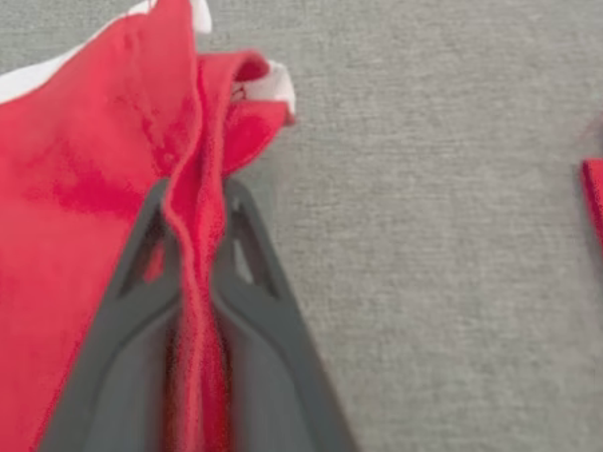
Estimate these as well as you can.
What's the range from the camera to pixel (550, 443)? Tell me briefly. About 14.8cm.
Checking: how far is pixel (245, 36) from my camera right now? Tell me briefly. Somewhere near 20.0cm.
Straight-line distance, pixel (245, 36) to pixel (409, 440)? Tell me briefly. The distance is about 12.4cm.
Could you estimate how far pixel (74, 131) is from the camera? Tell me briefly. Looks like 14.2cm.
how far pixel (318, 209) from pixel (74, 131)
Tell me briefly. Best guess: 6.5cm.
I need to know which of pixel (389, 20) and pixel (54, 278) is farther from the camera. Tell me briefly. Pixel (389, 20) is farther.
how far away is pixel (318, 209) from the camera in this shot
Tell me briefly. It's about 17.1cm away.
